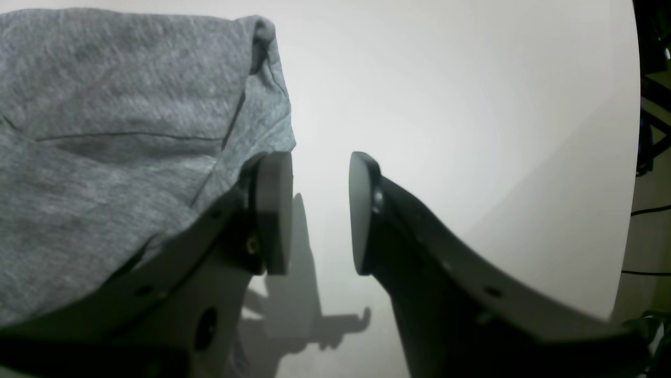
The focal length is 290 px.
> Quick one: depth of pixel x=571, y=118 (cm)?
Maybe 27.3 centimetres.
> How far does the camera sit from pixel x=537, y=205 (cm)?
Around 26.3 centimetres.
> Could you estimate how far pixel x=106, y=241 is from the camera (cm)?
Roughly 13.7 centimetres.
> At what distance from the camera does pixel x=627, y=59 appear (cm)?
It's about 29.7 centimetres away.
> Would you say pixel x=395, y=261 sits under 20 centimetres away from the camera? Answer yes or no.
yes
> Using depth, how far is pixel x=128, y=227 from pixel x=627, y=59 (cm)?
My estimate is 46.5 centimetres.
